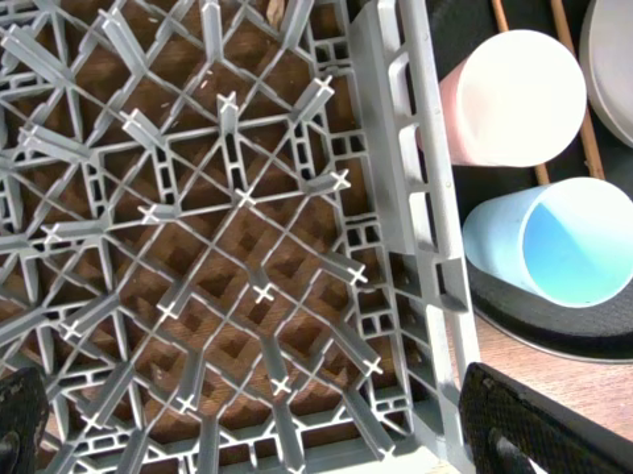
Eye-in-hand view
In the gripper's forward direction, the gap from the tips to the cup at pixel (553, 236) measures 0.196 metres.
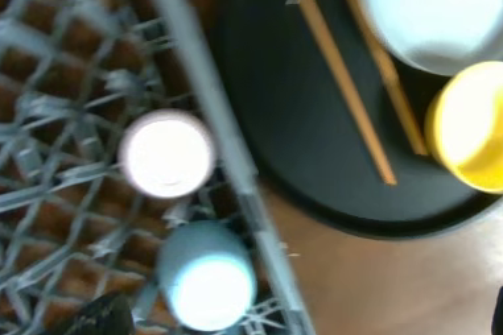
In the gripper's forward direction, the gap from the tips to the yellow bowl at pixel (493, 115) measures 0.344 metres.
